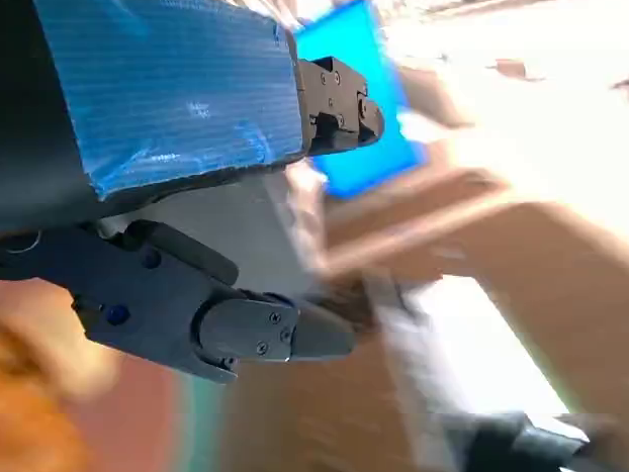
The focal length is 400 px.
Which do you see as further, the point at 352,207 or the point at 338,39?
the point at 352,207

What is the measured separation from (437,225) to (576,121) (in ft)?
4.51

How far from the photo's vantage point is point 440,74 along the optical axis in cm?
408.5

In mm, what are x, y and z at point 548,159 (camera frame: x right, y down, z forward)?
(2132, -699, 3598)

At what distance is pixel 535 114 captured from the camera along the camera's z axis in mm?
3621

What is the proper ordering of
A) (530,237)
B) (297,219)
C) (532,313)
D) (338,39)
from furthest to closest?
1. (530,237)
2. (532,313)
3. (297,219)
4. (338,39)

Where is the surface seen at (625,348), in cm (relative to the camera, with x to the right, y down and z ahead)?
(159.1, 57.5, 201.4)

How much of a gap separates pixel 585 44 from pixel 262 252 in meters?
3.18

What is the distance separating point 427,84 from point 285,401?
11.790 feet

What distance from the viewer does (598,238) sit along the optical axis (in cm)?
274.9

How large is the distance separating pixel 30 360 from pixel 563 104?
396.8cm

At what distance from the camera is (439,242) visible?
3375 millimetres

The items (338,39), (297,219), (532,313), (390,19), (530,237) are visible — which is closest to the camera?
(338,39)

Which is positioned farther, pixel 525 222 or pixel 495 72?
pixel 495 72

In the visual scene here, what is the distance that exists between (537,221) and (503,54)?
1764 mm

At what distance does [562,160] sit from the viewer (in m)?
3.45

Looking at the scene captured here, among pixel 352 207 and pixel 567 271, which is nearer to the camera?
pixel 567 271

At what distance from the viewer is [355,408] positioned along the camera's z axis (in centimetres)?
221.4

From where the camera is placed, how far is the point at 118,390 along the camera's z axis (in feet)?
1.00

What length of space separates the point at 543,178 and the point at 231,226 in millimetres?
3603

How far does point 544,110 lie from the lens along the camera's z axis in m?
3.50

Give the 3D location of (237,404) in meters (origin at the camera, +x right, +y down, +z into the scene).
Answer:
(-0.429, 0.936, 2.181)

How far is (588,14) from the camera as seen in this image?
281.7 centimetres
